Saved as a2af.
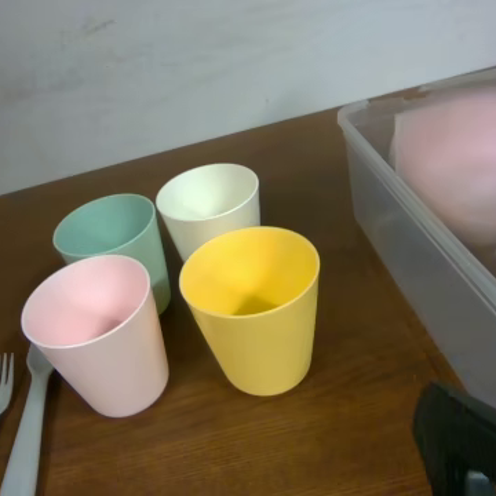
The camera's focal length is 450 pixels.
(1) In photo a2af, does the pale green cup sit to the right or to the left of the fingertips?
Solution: Left.
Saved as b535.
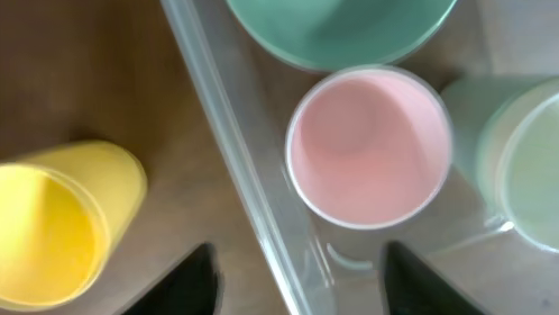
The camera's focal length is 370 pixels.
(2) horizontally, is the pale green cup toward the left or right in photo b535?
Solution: Right.
